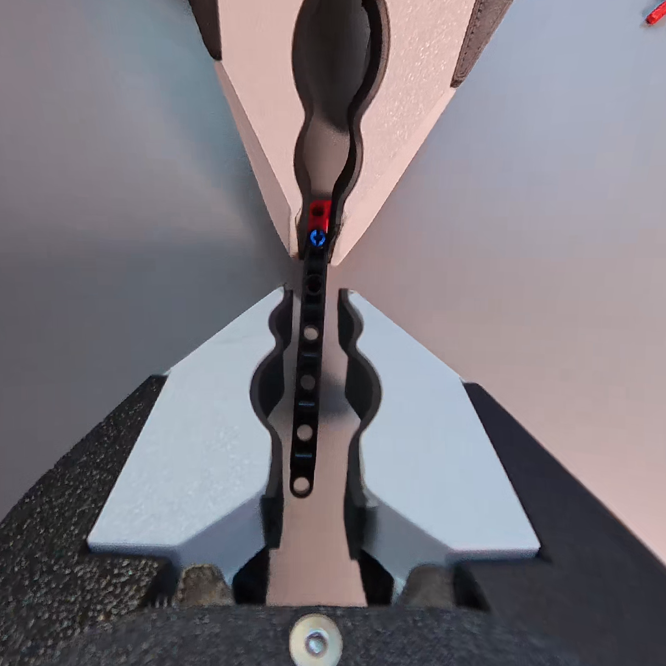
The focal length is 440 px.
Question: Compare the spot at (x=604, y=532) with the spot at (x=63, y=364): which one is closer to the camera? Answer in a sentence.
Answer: In the depth comparison of the spot at (x=604, y=532) and the spot at (x=63, y=364), the closer one is the spot at (x=604, y=532).

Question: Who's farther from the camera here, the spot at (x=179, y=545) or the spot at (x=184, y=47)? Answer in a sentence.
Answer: In this photo, of the spot at (x=179, y=545) and the spot at (x=184, y=47), the more distant one is the spot at (x=184, y=47).

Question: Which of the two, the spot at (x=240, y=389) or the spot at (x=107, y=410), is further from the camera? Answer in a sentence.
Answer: Of the spot at (x=240, y=389) and the spot at (x=107, y=410), the one with the larger depth is the spot at (x=107, y=410).

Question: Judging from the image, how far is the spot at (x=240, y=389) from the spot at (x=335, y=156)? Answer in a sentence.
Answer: The actual distance between the spot at (x=240, y=389) and the spot at (x=335, y=156) is close to 11.9 centimetres.

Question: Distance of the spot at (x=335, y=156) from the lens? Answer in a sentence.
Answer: From the viewpoint of this photo, the spot at (x=335, y=156) is 17.5 centimetres away.

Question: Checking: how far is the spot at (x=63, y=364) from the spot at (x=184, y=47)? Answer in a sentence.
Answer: From the spot at (x=63, y=364) to the spot at (x=184, y=47) it is 13.1 centimetres.

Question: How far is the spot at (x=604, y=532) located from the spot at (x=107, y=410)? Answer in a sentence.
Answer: Measured point to point, the spot at (x=604, y=532) and the spot at (x=107, y=410) are 15.2 centimetres apart.

